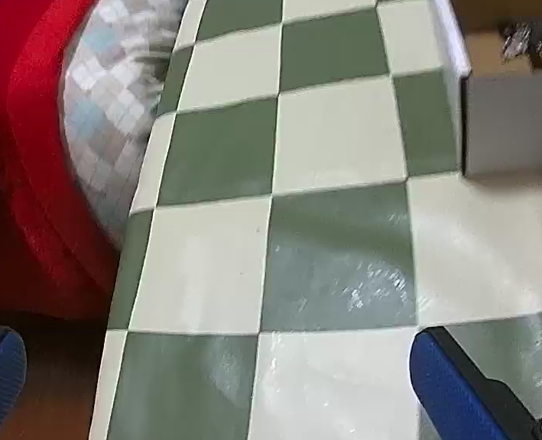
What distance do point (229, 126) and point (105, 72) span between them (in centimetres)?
14.9

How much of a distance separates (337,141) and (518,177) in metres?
0.107

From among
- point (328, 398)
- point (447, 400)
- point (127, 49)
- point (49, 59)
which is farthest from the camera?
point (127, 49)

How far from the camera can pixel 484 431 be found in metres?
0.077

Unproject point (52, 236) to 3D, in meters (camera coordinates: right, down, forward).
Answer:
(-0.216, 0.018, 0.430)

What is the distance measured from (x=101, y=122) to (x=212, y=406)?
25.2 centimetres

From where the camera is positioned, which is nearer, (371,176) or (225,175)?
(371,176)

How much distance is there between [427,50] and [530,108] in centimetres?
12.1

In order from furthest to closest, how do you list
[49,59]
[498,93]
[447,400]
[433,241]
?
[49,59]
[433,241]
[498,93]
[447,400]

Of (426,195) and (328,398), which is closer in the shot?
(328,398)

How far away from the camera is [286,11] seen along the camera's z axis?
0.354m

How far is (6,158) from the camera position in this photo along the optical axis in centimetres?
37.7

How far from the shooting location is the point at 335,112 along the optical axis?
28.2 centimetres

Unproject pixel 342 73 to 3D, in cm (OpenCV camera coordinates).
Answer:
(4.9, -9.6, 29.8)

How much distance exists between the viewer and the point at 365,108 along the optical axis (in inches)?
10.90

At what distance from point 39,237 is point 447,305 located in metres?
0.391

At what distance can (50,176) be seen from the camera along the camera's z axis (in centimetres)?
37.7

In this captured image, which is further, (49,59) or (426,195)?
(49,59)

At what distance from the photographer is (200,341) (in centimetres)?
23.2

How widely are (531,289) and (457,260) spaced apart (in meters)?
0.040

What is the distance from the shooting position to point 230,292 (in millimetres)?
242

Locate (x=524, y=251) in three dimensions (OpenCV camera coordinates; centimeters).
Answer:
(12.2, 1.7, 20.3)

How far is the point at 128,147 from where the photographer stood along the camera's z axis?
14.49 inches
